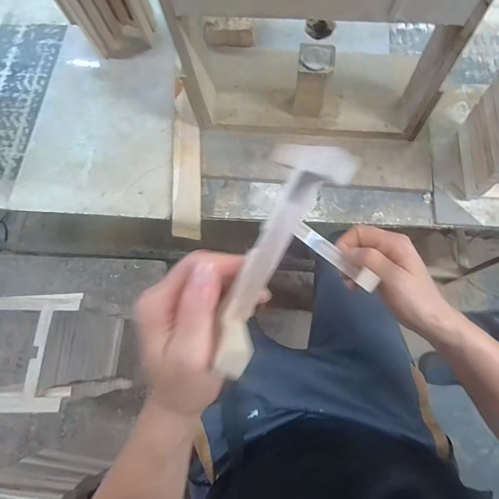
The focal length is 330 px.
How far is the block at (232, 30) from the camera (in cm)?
69.7
